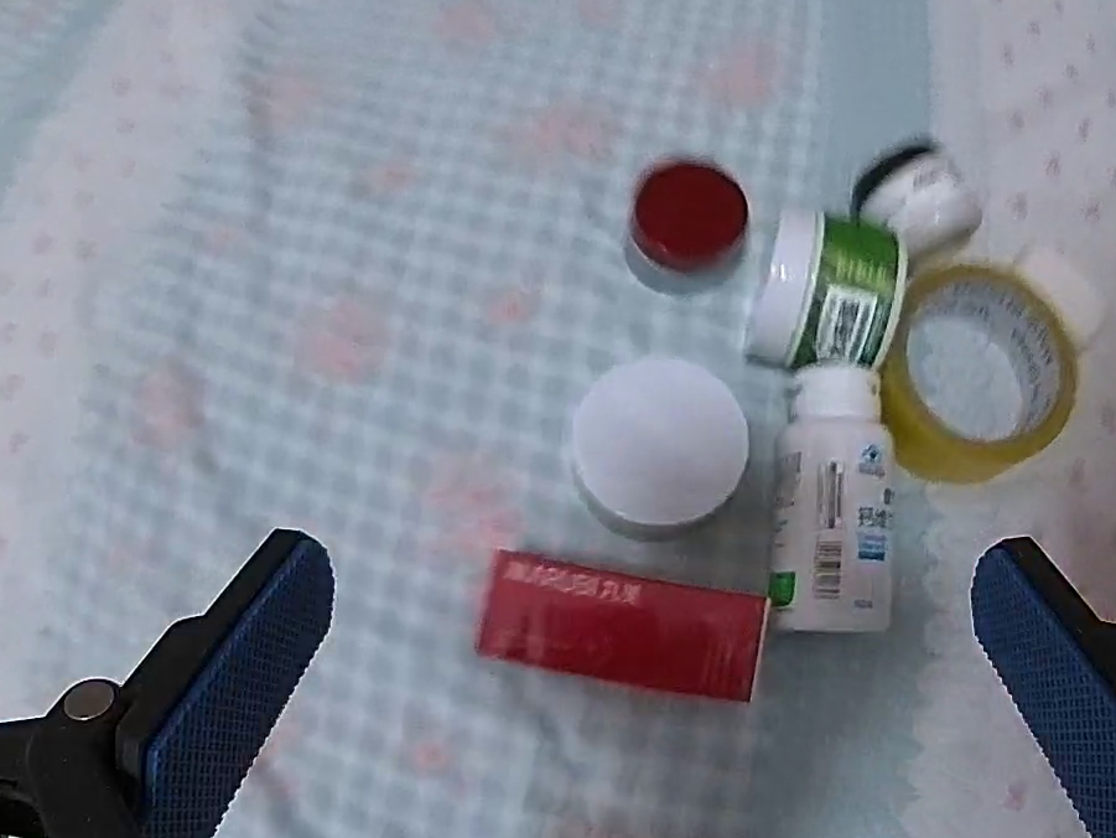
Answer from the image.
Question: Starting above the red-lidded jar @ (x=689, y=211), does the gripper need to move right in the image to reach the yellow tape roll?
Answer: yes

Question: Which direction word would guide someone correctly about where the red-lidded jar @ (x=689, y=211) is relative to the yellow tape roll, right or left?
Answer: left

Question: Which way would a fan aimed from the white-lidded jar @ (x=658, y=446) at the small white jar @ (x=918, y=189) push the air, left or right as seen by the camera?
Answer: right

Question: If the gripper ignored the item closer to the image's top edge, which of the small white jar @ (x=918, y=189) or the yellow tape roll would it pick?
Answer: the yellow tape roll

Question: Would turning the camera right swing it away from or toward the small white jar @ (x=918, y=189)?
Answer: toward

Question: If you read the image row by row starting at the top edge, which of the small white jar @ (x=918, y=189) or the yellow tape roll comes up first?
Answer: the small white jar

